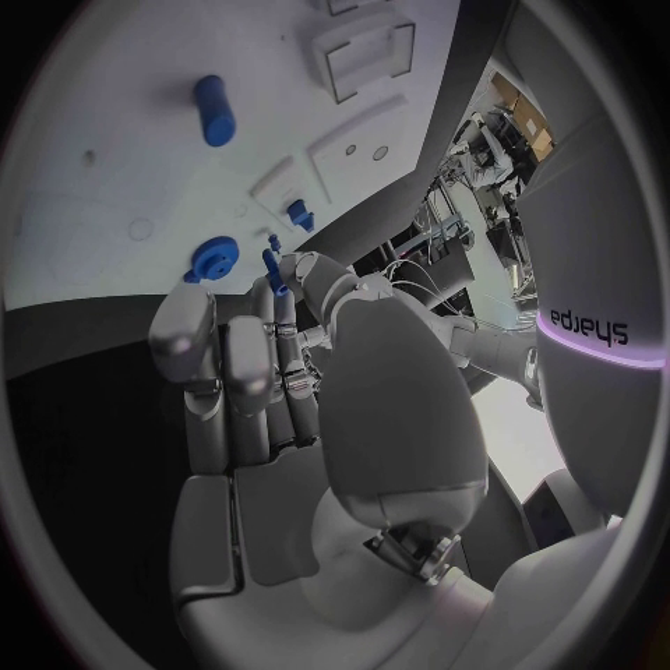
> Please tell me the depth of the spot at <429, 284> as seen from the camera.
1374 millimetres, roughly.
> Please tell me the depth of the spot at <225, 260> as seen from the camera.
199 millimetres, roughly.
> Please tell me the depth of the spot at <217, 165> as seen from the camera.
105 millimetres, roughly.
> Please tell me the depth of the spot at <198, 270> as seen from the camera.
185 millimetres, roughly.
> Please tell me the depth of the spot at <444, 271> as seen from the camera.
1307 millimetres, roughly.
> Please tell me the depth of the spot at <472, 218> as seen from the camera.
2270 millimetres, roughly.
